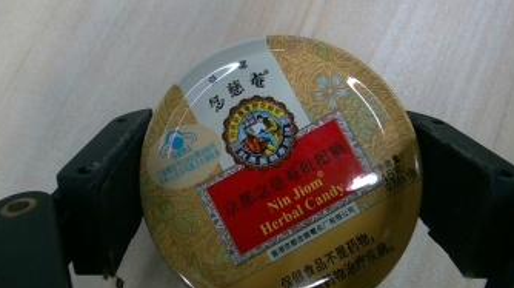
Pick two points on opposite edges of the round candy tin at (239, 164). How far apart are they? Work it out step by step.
Real size ≈ 6.1 cm
Edge pixels: (142, 164), (419, 164)
Size in the image = 419 - 142 = 277 px
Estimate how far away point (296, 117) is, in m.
0.085
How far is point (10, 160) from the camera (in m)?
0.108
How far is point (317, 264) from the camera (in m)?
0.081
